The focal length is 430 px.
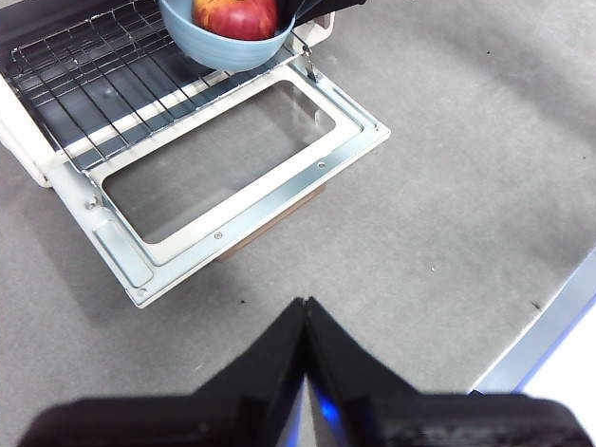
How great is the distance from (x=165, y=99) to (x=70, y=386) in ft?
0.892

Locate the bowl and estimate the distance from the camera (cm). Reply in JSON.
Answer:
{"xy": [226, 48], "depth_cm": 36.2}

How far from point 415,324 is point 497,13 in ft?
1.558

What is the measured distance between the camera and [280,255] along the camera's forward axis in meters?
0.418

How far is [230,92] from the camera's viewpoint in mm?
478

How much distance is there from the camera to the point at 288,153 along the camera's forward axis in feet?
1.564

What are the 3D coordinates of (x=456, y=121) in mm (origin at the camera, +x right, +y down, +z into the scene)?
(187, -120, 509)

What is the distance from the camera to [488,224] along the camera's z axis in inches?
17.53

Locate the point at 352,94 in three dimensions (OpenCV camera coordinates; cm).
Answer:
(6.6, -15.6, 52.1)

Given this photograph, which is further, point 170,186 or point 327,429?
point 170,186

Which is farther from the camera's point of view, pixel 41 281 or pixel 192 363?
pixel 41 281

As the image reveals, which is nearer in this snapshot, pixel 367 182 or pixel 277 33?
pixel 277 33

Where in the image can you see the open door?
(222, 200)

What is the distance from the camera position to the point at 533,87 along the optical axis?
1.775 feet

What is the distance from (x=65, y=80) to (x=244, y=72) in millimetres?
183

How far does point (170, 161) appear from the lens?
46.4 centimetres

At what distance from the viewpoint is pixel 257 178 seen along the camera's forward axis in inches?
18.06

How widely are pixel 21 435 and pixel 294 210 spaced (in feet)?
0.971

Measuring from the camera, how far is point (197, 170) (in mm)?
461

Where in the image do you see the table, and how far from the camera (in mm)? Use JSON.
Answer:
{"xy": [450, 205], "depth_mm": 454}
